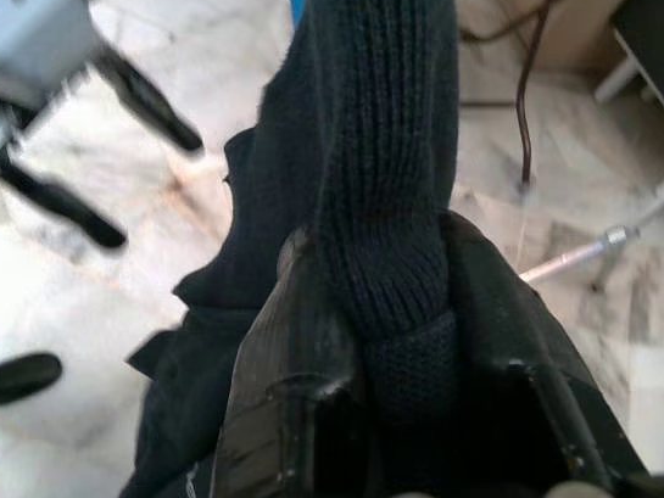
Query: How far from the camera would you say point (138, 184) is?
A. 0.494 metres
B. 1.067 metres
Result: B
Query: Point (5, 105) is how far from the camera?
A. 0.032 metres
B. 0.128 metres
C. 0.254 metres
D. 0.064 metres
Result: C
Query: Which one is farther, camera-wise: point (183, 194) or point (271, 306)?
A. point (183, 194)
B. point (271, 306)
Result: A
